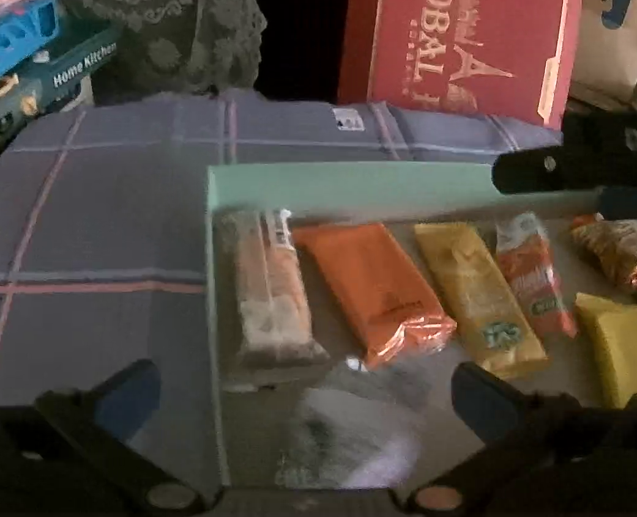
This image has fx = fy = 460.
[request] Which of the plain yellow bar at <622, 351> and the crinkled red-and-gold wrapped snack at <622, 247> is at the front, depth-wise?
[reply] The plain yellow bar.
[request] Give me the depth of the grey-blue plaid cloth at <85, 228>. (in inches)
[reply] 12.2 inches.
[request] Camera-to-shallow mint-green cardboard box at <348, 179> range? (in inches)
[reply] 12.3 inches.
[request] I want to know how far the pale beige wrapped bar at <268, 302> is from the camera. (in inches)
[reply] 9.8 inches.
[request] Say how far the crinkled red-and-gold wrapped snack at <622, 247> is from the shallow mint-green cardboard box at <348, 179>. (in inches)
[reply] 9.0 inches.
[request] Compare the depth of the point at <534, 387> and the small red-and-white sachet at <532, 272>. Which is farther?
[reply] The small red-and-white sachet at <532, 272>.
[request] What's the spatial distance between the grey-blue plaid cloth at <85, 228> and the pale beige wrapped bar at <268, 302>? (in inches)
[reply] 6.6 inches.
